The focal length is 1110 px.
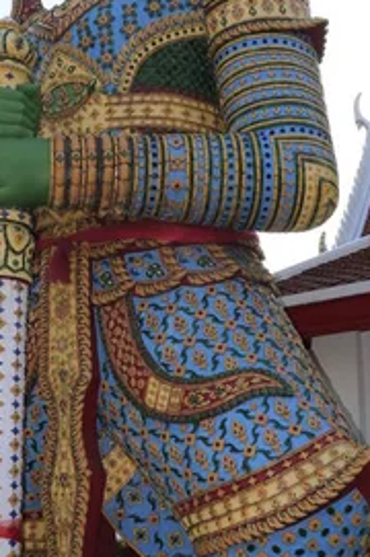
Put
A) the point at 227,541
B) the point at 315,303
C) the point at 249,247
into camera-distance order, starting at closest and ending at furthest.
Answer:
the point at 227,541 → the point at 249,247 → the point at 315,303

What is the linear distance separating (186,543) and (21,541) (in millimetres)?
437

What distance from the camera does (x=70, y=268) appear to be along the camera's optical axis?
319cm

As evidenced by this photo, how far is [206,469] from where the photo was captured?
2.73 m

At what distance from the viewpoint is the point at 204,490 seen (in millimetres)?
2722

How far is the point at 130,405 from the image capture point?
294 centimetres

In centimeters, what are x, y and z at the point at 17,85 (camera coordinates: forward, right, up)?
(306, -47, 54)

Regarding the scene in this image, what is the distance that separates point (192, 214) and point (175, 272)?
17 centimetres

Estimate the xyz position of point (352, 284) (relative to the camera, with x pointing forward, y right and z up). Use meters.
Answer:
(4.95, 0.74, -0.03)

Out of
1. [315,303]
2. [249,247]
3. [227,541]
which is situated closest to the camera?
[227,541]

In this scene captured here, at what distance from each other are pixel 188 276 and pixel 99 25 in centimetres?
87

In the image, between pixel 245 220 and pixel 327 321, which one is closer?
pixel 245 220

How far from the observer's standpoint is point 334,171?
10.0 ft

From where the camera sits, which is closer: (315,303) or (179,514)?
(179,514)

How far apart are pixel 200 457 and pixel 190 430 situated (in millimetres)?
75

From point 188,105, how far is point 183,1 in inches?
13.5

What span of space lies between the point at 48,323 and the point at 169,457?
23.6 inches

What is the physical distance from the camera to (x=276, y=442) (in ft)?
8.81

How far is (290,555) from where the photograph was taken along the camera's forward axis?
2616 mm

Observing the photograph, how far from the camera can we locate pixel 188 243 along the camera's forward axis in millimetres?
3109

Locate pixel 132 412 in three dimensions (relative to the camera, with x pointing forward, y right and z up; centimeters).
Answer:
(293, -14, -35)

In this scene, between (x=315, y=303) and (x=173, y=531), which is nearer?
(x=173, y=531)

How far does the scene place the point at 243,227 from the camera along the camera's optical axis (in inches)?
120
